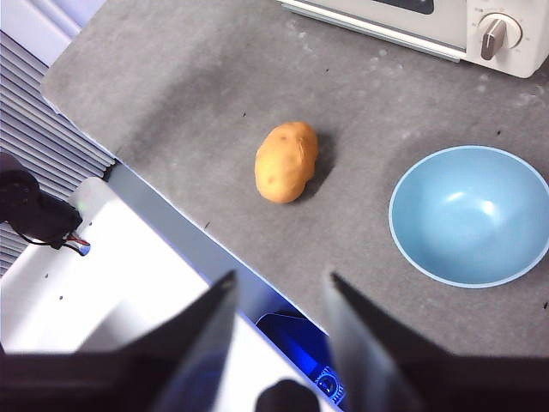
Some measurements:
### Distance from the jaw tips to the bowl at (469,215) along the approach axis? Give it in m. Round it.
Around 0.22 meters forward.

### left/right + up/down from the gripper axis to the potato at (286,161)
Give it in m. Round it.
Go 0.01 meters right and 0.03 meters down.

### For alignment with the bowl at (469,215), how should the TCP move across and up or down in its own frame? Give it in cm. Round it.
Go 18 centimeters right and 7 centimeters down.

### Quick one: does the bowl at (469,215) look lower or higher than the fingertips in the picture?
The bowl at (469,215) is higher in the picture.

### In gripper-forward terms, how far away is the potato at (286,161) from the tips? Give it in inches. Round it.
11 inches ahead.

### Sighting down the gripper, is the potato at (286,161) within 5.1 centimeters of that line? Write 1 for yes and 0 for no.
1

